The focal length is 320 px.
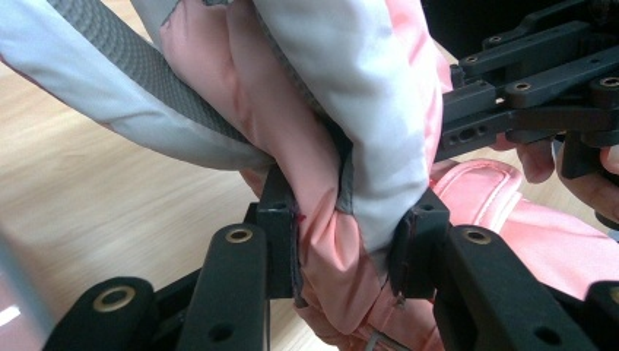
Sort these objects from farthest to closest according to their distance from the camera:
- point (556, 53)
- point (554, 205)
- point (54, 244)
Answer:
point (554, 205) > point (54, 244) > point (556, 53)

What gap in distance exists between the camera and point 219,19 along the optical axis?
0.079 meters

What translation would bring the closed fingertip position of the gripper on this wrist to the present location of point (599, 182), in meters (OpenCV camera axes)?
(0.131, -0.003, 0.040)

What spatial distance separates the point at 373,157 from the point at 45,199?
0.266 metres

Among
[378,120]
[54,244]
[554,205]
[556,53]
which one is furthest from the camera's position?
[554,205]

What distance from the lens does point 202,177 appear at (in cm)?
27.6

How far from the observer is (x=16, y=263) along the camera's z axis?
0.210 meters

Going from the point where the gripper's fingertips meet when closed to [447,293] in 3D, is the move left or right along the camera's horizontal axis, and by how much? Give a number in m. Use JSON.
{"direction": "right", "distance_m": 0.022}

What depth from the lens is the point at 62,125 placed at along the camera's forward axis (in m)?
0.265

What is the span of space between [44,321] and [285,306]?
0.156 m

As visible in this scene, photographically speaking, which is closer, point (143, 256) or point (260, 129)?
point (260, 129)

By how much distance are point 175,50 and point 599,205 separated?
19.8cm

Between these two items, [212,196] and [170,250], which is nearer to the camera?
[170,250]

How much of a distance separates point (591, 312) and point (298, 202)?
6.5cm

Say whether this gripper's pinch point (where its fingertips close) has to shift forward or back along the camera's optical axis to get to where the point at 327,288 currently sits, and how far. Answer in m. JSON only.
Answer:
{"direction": "back", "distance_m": 0.022}

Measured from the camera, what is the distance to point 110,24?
7.7 centimetres

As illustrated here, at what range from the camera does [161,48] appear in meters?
0.086

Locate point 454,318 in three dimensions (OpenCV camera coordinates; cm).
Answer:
(3.3, 3.2, 7.1)

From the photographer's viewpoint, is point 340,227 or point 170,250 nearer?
point 340,227

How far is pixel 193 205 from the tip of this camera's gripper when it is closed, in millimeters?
184

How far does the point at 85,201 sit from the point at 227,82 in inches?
8.76

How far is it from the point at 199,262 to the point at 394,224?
198 millimetres

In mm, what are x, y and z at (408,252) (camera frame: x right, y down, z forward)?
(26, 20, 81)

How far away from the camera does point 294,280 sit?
0.283ft

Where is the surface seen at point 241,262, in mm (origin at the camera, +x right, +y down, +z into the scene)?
(-14, 18, 65)

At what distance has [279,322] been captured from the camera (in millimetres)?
237

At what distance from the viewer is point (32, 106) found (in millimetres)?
266
